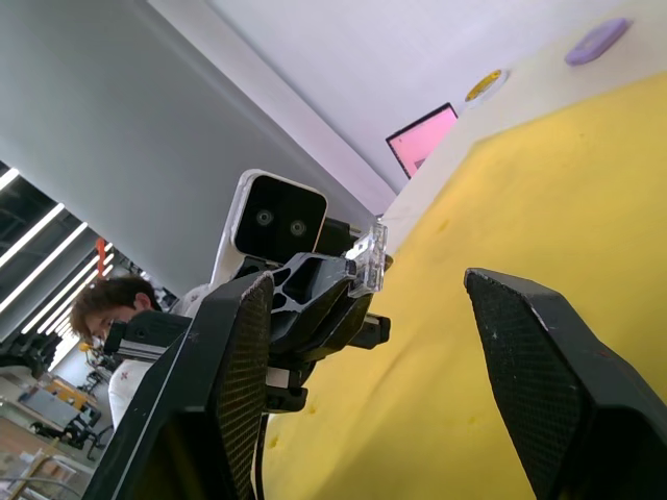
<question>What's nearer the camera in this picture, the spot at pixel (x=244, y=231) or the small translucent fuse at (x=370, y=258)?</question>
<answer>The small translucent fuse at (x=370, y=258)</answer>
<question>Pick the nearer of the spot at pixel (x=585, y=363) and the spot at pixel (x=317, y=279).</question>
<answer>The spot at pixel (x=585, y=363)</answer>
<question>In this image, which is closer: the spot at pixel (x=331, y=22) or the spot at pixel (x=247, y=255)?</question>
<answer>The spot at pixel (x=247, y=255)</answer>
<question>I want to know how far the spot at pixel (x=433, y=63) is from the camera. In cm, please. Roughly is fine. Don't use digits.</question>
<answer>Ninety-three centimetres</answer>
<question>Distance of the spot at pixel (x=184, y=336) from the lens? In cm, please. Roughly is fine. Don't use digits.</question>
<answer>Seven centimetres</answer>
